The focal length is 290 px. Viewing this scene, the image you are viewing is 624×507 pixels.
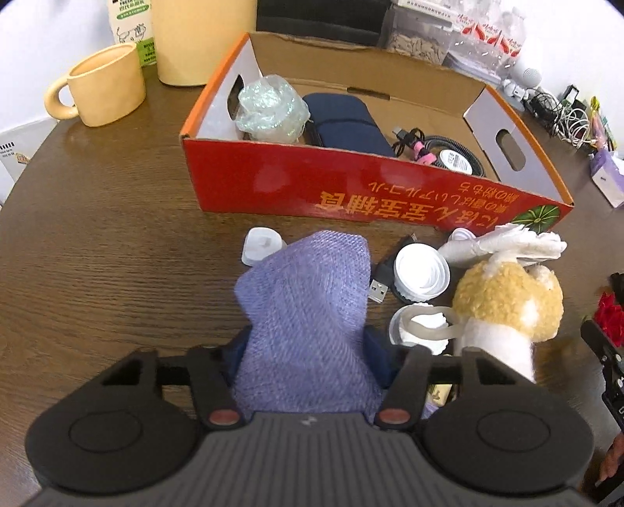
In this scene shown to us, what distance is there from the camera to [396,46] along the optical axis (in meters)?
0.361

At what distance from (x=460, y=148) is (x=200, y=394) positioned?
33.3cm

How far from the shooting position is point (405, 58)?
0.280 meters

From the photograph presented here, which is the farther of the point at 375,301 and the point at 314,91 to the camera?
the point at 314,91

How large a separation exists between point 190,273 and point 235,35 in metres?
0.289

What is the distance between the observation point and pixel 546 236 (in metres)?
0.145

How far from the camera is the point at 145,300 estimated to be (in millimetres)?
169

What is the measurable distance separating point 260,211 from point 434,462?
0.624 ft

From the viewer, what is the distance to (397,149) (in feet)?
0.908

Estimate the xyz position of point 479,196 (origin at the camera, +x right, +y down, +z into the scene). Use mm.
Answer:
(123, -46, 183)

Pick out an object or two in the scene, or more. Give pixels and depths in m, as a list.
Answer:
- purple woven cloth [309,311]: 0.120 m
- red cardboard box [351,187]: 0.182 m
- navy pouch [346,124]: 0.234 m
- yellow mug [100,85]: 0.210 m
- USB plug [380,290]: 0.186 m

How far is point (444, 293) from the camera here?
0.200 m

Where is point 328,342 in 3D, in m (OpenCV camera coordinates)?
(0.007, 0.032, 0.110)

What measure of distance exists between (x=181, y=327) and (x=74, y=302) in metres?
0.093

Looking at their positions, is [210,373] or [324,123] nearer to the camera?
[210,373]

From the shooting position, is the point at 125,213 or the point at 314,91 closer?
the point at 125,213

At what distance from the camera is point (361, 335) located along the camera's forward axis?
0.422ft

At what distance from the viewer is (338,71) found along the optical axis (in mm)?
306
